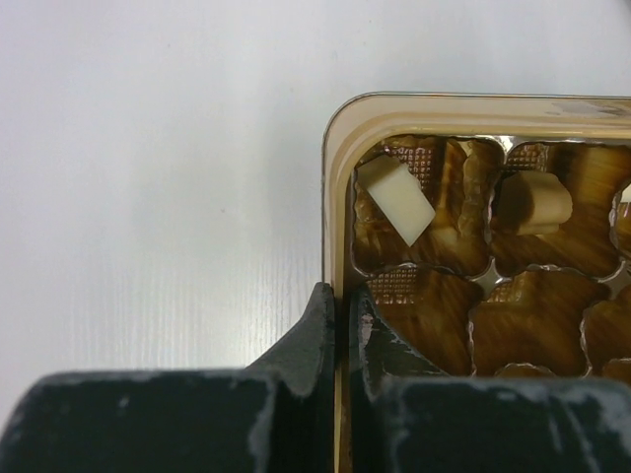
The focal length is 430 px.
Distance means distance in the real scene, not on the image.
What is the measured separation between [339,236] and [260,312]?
175 mm

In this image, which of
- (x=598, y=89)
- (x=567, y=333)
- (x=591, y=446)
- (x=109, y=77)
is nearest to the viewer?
(x=591, y=446)

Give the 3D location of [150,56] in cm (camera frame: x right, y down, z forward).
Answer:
(-11.3, -12.4, 30.3)

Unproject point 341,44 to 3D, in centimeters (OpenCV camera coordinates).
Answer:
(1.8, -13.2, 29.2)

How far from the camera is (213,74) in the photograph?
0.978 ft

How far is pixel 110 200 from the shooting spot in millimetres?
296

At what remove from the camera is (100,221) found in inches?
11.65

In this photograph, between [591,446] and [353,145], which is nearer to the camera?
[591,446]

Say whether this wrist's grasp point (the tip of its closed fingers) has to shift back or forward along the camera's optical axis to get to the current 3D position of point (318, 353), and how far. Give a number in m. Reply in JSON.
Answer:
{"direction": "back", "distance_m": 0.063}

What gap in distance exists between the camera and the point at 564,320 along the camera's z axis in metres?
0.183

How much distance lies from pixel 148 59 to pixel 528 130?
27.5cm

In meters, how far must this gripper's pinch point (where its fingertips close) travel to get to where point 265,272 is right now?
0.141

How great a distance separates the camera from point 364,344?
0.090 metres

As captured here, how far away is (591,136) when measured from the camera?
0.363 ft

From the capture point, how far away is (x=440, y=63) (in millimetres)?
285

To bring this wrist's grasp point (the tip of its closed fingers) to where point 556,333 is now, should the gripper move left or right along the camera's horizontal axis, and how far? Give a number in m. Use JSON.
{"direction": "right", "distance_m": 0.099}

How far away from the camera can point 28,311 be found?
0.967ft

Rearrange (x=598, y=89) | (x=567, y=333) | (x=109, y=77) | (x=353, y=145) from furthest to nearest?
1. (x=109, y=77)
2. (x=598, y=89)
3. (x=567, y=333)
4. (x=353, y=145)

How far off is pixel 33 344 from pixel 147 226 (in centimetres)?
10.7

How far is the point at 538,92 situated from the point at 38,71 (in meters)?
0.344

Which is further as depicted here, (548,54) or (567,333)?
(548,54)

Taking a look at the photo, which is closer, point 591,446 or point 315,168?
point 591,446

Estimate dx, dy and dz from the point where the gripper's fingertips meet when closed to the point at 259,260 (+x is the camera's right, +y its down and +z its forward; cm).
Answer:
(-4.6, -0.3, 13.5)

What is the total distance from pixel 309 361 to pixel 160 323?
0.754 feet

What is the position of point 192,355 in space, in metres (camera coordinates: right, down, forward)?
(-0.079, 0.077, 0.283)

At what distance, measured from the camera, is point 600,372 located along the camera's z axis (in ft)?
0.578

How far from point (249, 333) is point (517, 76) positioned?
0.249m
